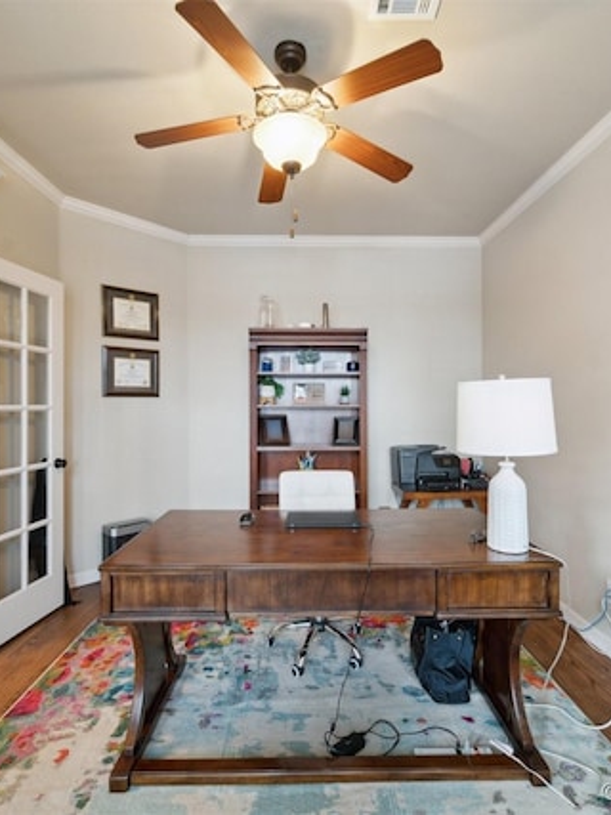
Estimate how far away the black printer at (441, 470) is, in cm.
299.8
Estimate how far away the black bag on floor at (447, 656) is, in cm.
177.1
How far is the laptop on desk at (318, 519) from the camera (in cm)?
172.9
